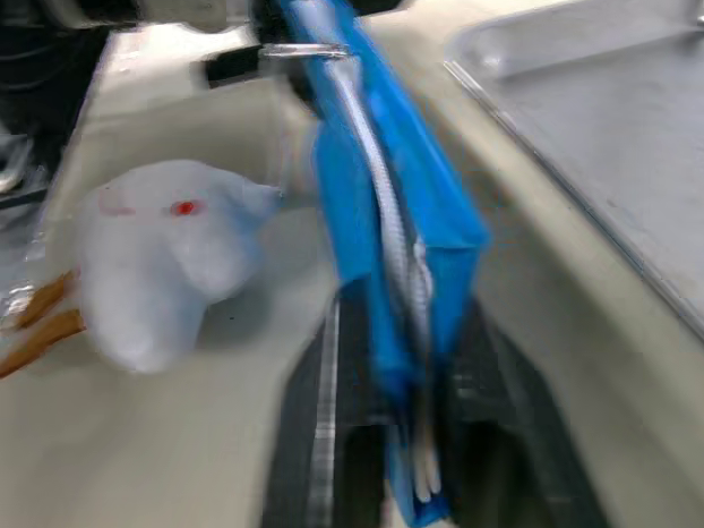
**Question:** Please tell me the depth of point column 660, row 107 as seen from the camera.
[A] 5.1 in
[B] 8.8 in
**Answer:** B

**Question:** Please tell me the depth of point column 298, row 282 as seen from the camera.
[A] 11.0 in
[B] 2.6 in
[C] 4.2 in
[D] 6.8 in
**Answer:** D

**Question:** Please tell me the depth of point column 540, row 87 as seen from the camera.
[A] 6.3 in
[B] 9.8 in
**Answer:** B

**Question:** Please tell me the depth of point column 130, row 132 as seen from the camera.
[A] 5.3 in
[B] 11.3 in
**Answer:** B

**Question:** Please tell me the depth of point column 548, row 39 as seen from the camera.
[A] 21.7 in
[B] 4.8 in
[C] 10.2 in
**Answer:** C

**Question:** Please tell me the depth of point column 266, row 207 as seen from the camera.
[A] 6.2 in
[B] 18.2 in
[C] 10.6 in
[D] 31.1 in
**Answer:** A

